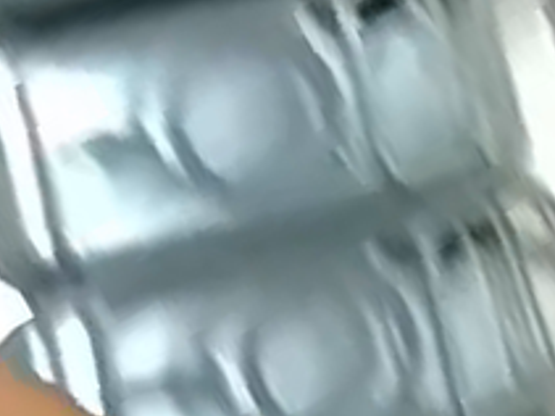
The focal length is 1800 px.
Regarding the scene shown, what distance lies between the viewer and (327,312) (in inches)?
22.02

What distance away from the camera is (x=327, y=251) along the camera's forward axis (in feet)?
1.84

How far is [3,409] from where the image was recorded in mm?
380

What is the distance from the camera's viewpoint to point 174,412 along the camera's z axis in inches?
22.16

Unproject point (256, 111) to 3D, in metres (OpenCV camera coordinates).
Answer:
(-0.008, -0.035, 0.645)

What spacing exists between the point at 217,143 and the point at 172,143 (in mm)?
69

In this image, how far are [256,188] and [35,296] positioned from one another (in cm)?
7.8

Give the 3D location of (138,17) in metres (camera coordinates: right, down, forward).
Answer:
(-0.044, -0.060, 0.566)

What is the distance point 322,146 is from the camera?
562 millimetres

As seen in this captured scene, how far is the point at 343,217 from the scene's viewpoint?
561 mm

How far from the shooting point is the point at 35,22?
1.840 ft

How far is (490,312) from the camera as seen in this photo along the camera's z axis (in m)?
0.56

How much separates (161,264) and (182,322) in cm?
1.9

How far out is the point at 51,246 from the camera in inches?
22.43

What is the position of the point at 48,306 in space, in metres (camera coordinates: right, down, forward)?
(-0.072, 0.031, 0.568)

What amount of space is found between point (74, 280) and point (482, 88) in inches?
5.59

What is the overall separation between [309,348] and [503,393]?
62 mm

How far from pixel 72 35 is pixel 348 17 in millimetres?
88
